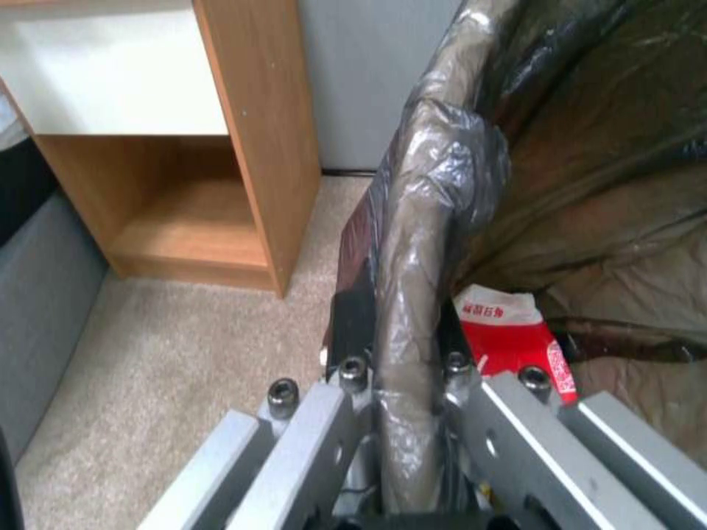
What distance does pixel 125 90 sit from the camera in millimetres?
503

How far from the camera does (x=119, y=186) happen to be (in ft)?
2.615

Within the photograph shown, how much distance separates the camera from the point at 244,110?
54.8 cm

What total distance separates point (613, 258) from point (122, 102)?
605 mm

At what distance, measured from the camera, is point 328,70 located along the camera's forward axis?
779 millimetres

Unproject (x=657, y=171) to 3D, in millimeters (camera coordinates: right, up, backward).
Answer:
(176, 43, -206)

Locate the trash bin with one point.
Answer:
(423, 243)

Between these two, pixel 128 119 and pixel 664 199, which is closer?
pixel 664 199

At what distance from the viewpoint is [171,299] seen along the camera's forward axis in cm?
78.8

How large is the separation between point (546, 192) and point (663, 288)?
8.8 cm

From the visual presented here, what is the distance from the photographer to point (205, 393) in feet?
2.153

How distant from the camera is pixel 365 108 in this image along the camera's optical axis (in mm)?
810

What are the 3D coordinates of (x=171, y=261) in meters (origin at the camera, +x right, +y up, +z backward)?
(-0.387, 0.015, -0.770)

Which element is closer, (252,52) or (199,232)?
(252,52)

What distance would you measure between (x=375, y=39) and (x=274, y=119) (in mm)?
243

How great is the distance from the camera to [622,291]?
24.0 cm

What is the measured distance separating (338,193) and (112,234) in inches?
20.31

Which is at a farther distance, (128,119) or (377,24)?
(377,24)
